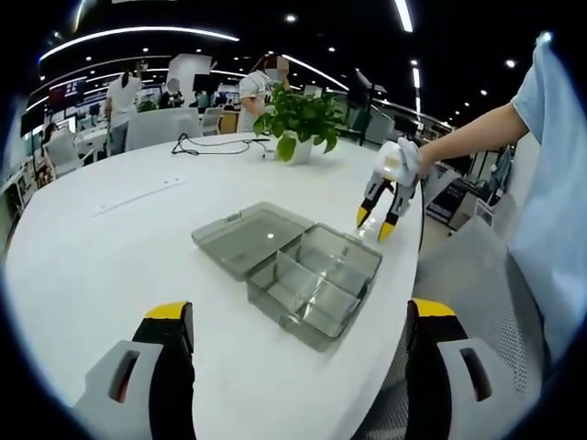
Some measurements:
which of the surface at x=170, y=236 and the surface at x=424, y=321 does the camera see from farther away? the surface at x=170, y=236
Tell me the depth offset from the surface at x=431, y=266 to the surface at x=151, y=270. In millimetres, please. -97 mm
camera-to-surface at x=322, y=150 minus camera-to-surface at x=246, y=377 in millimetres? 935 mm
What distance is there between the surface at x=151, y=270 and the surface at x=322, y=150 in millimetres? 1040 mm
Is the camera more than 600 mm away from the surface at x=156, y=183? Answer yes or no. no
